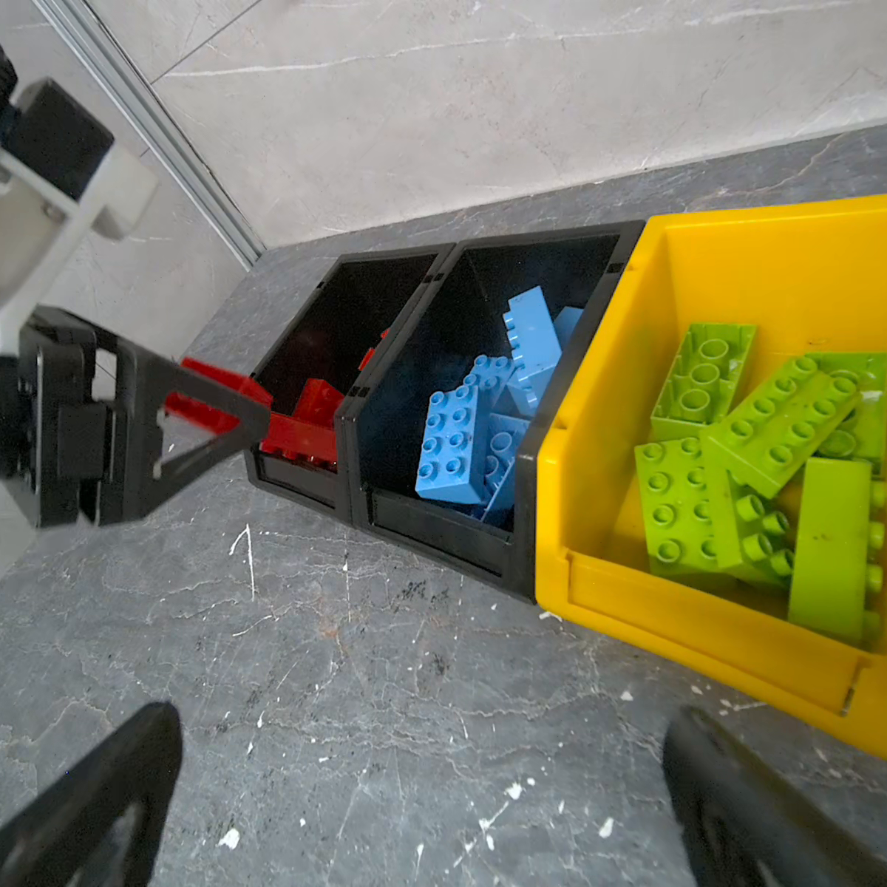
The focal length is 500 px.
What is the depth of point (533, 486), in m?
0.200
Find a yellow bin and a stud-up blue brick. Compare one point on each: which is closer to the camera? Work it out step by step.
Yellow bin: at (876, 272), depth ≈ 20.8 cm
Stud-up blue brick: at (457, 417), depth ≈ 27.7 cm
Compare the depths: 20.8 < 27.7
Closer to the camera: yellow bin
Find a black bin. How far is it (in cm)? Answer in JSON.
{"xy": [570, 260], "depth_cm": 27.4}
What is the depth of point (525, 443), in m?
0.203
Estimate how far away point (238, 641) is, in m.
0.328
